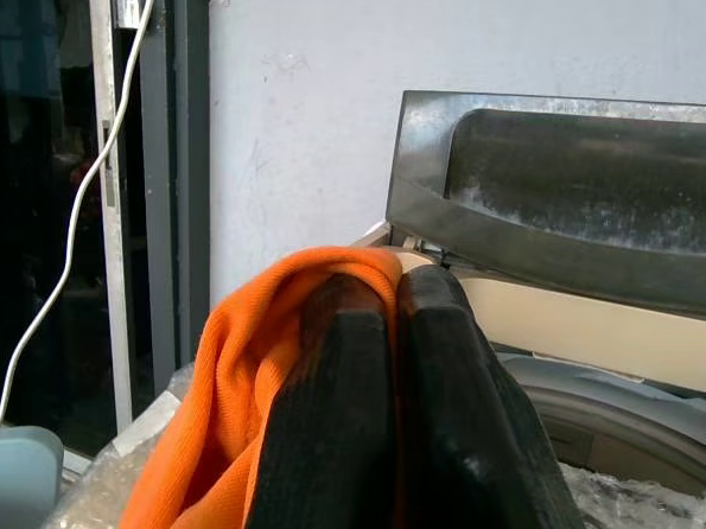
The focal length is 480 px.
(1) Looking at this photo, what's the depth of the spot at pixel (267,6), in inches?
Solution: Around 24.8in.
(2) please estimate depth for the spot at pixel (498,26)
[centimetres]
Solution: Around 54.3cm.
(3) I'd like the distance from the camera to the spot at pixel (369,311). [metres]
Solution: Around 0.074m.
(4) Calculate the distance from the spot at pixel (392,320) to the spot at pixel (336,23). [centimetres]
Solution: Around 61.9cm.
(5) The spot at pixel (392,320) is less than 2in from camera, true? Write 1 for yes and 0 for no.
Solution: 0
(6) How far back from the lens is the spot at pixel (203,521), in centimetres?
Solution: Around 7.3cm.
